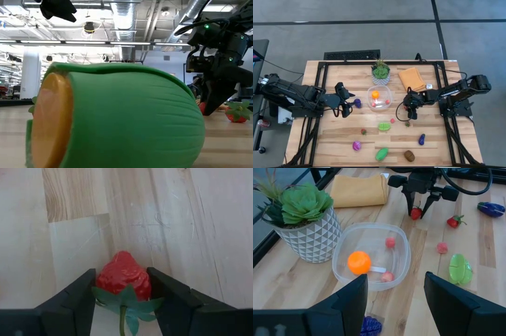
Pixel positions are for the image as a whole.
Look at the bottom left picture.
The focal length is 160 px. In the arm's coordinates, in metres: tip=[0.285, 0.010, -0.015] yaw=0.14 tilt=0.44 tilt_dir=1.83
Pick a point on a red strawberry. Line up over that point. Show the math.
Red strawberry: at (123, 277)
Spot straight below the gripper: (121, 274)
Offset right in the image ≈ 0.000 m
Offset up in the image ≈ 0.000 m
Image right, in the arm's axes = (cos(yaw), sin(yaw)) = (cos(0.14), sin(0.14)) = (0.990, 0.140)
Image up, in the arm's axes = (-sin(yaw), cos(yaw)) = (-0.140, 0.990)
Move = offset right × image right + offset up × image up = 0.000 × (0.990, 0.140) + 0.000 × (-0.140, 0.990) = (0.000, 0.000) m
Target = tip + move = (0.285, 0.010) + (0.000, 0.000) = (0.285, 0.010) m
Distance to move = √(0.000² + 0.000²) = 0.000 m
Lined up before the move (within 0.02 m)? 0.000 < 0.02, so yes
